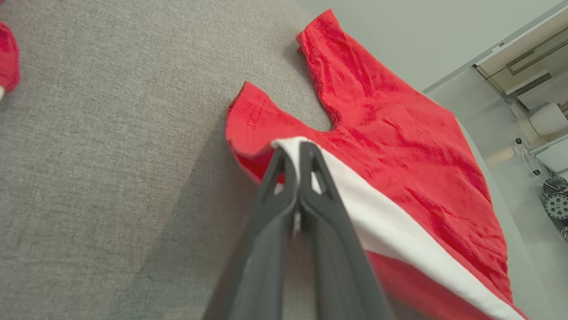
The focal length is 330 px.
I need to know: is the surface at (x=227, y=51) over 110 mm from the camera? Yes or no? yes
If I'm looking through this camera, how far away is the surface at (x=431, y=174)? It's about 310 mm away.
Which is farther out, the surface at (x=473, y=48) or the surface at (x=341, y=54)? Probably the surface at (x=473, y=48).
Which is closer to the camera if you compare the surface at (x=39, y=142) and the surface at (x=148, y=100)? The surface at (x=39, y=142) is nearer.
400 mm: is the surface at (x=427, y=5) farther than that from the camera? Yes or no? yes
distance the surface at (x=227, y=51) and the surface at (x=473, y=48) 847 mm or so.
